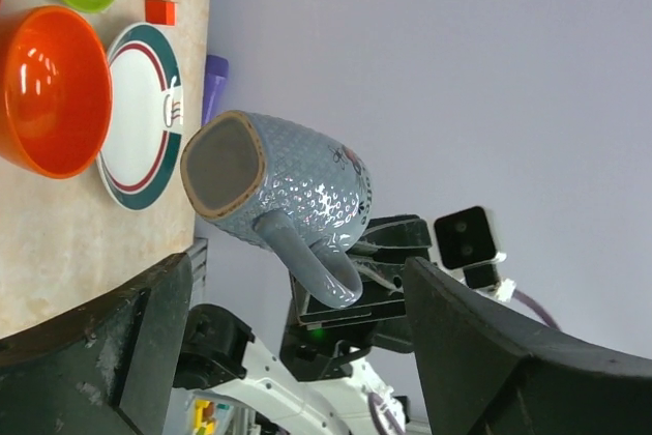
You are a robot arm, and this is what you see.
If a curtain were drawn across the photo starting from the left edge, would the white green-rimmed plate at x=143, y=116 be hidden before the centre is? yes
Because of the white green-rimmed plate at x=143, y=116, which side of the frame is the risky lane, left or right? left
